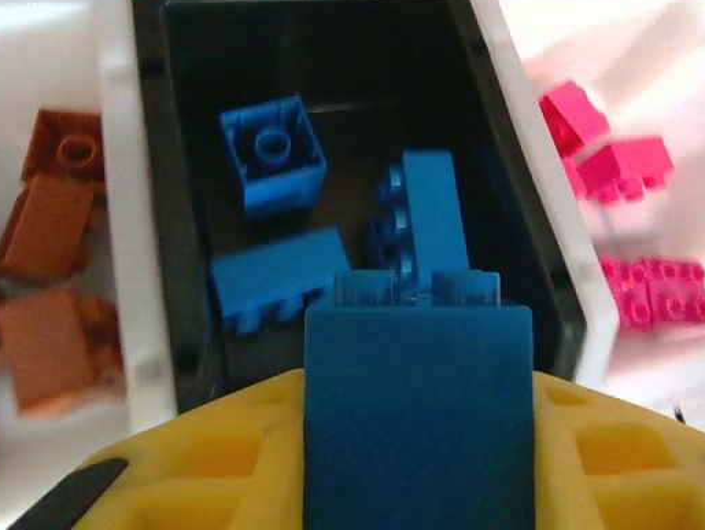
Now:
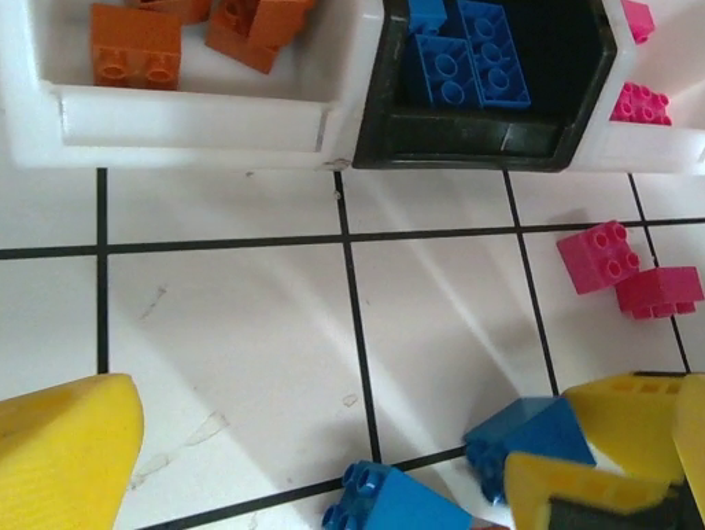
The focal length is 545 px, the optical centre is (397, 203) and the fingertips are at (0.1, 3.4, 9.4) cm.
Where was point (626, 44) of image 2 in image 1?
[600, 310]
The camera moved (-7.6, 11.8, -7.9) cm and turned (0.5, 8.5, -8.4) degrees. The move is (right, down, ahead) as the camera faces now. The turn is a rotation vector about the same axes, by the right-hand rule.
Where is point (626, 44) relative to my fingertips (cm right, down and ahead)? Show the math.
Same point in image 1: (600, 310)
Lens distortion: small
Without the rotation = (600, 310) rotated by (-0.5, -8.5, 8.4) degrees = (496, 332)
Parallax in y = 332 − 44 = 288 px
Pixels from centre = 332 − 203 = 129 px
Depth = (focal length × move down − pixels from centre × move ahead) / parallax = (545 × 11.8 − 129 × (-7.9)) / 288 = (6431 − (-1019.1)) / 288 = 7450.1 / 288 = 25.9 cm
Right of the camera = (x − centre x) × depth / focal length = (626 − 397) × 25.9 / 545 = 10.9 cm
Down from the camera = (y − centre y) × depth / focal length = (44 − 203) × 25.9 / 545 = -7.6 cm
From the fingertips = (right, down, depth) − fingertips = (10.9, -7.6, 25.9) − (0.1, 3.4, 9.4) = (10.8, -11.0, 16.5) cm
Would closing now pinch that exact spot? no
